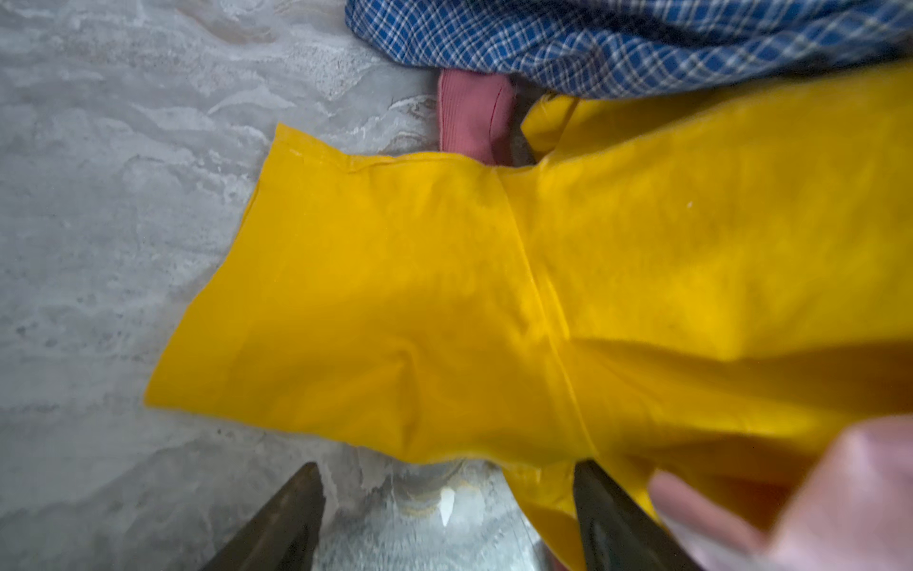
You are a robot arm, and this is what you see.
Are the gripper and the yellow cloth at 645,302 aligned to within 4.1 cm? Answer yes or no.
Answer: No
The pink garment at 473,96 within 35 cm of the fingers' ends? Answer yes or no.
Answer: Yes
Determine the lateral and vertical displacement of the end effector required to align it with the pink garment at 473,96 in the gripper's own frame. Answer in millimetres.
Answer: The alignment correction needed for the pink garment at 473,96 in the gripper frame is 15 mm right and 99 mm up.
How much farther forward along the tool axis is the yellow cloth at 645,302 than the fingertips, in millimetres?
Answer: Moving straight along its axis, the tool tip reaches the level of the yellow cloth at 645,302 after 16 mm.
